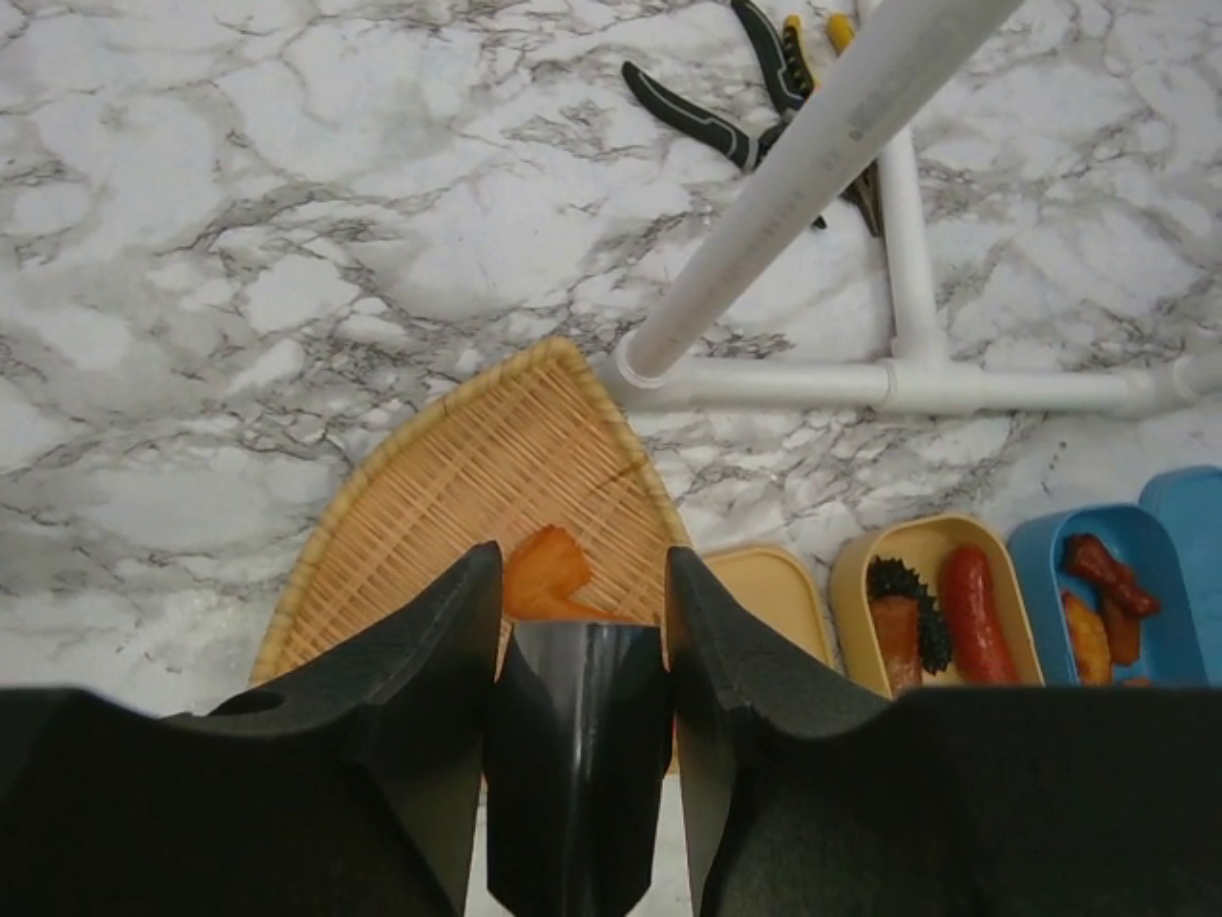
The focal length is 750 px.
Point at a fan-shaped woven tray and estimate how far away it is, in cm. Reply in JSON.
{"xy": [527, 447], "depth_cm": 40.2}
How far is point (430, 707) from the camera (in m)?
0.09
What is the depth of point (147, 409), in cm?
37.4
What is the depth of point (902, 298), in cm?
47.6
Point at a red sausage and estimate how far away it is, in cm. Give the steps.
Location: (965, 583)
Edges: (948, 625), (996, 613)
Size in pixels = sqrt((996 - 948)^2 + (625 - 613)^2) = 49 px
Actual size: about 2.8 cm
Depth = focal length * actual size / size in pixels = 750 * 2.8 / 49 = 42.9 cm
